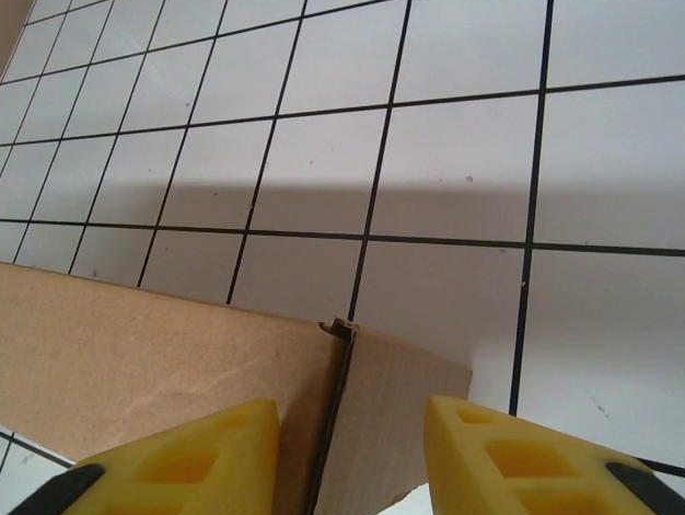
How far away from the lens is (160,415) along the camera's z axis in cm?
11.3

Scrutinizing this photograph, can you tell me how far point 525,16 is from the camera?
11.22 inches

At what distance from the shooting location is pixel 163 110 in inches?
16.62

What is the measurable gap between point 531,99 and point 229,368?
0.818ft

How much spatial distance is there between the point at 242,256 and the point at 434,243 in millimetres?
146

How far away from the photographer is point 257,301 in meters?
0.306

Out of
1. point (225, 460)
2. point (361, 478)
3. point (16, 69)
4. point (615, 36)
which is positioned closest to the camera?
point (225, 460)

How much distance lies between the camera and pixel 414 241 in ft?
0.888

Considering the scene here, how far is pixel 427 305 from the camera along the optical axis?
0.836 feet

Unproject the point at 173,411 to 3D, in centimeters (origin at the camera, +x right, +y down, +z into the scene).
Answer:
(-4.4, 4.0, 11.1)

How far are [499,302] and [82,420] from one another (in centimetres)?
20.0

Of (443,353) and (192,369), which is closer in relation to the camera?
(192,369)

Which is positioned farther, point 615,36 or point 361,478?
point 615,36

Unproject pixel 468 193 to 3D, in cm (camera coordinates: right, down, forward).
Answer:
(7.7, -3.9, 26.5)

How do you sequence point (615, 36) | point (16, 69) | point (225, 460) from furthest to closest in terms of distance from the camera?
point (16, 69)
point (615, 36)
point (225, 460)

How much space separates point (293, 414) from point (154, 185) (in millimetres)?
354

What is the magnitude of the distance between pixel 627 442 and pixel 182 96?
43.3cm

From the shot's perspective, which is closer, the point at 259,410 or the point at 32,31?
the point at 259,410

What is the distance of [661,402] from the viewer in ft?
0.640

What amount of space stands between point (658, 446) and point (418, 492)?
114 millimetres

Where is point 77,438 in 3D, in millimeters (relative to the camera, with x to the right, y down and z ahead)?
(-78, 53, 125)

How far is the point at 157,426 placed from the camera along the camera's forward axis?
0.112 meters

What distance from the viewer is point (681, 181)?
0.219 m
